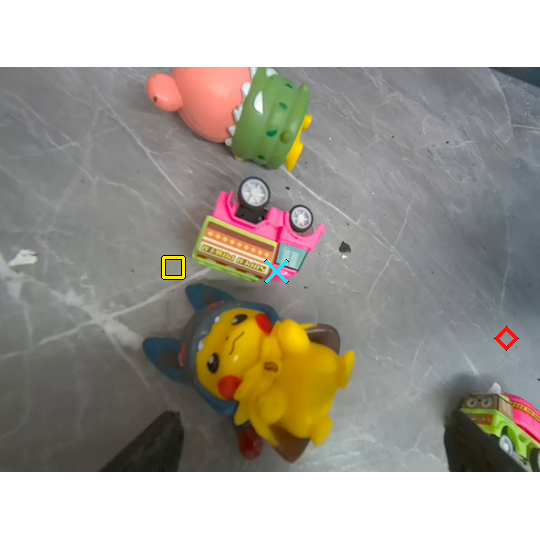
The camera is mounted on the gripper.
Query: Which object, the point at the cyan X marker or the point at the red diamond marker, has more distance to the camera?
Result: the point at the red diamond marker
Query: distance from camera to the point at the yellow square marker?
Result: about 13.7 cm
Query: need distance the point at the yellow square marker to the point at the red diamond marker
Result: about 21.3 cm
